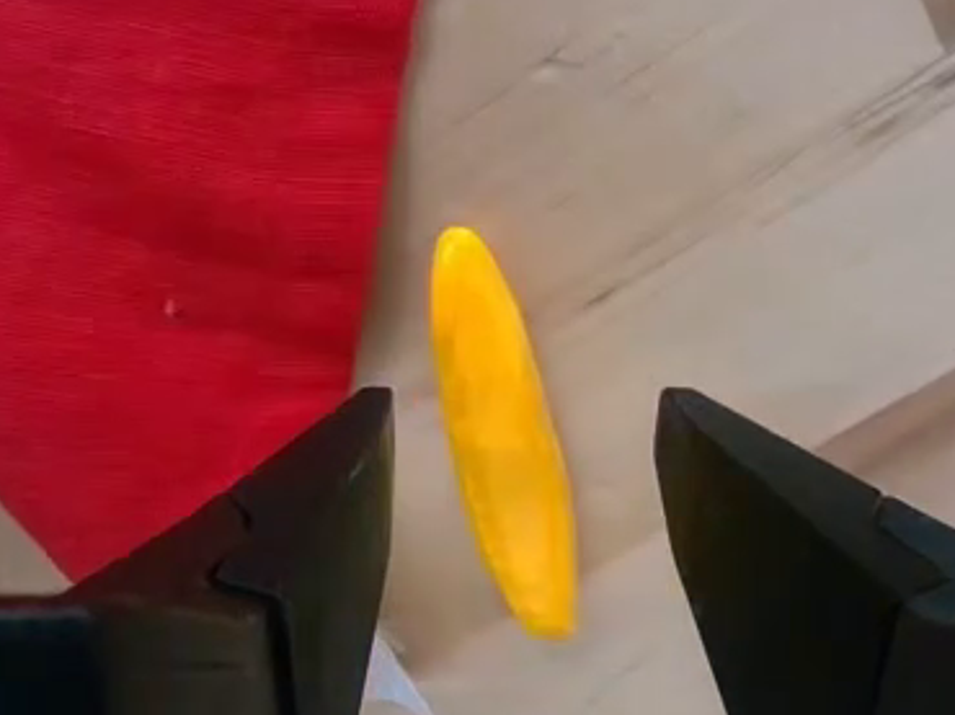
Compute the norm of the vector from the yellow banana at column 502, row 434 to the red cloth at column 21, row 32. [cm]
about 8.2 centimetres
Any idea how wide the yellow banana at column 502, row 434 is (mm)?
about 15 millimetres
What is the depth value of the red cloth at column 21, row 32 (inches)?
about 4.1 inches
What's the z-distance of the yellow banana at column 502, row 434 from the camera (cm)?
about 12.1 centimetres
